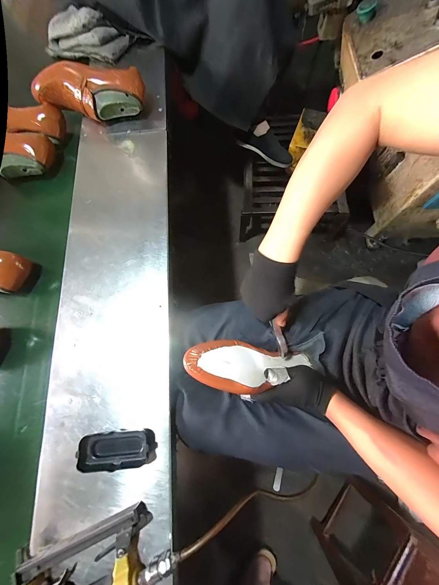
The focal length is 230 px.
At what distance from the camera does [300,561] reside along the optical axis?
35.74 inches

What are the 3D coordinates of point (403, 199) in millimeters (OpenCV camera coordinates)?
(738, -374, 927)

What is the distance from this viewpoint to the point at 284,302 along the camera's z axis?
336 millimetres

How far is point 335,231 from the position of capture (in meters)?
1.193

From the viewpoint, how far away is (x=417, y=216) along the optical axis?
3.254 ft

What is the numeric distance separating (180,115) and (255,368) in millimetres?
1023

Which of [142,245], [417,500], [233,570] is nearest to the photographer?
[417,500]

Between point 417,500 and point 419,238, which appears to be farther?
point 419,238

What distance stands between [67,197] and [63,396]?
505mm

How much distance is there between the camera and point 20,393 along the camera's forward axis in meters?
0.447

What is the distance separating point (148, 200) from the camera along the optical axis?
53.6 cm

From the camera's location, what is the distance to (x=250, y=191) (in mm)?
1058

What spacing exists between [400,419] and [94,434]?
49.3 cm

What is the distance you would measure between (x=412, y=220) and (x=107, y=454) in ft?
4.394

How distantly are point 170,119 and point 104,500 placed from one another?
121.0 centimetres

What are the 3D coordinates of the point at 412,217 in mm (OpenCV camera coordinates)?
(828, -321, 994)

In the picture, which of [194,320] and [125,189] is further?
[125,189]

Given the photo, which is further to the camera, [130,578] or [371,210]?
[371,210]

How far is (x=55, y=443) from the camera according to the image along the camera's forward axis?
0.397m

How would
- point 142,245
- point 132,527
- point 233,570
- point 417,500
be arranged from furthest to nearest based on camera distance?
point 233,570, point 142,245, point 132,527, point 417,500

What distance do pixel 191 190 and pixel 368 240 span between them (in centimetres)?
94.4

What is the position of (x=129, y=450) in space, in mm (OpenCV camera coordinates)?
(-151, 265, 388)

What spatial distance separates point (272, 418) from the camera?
410 millimetres
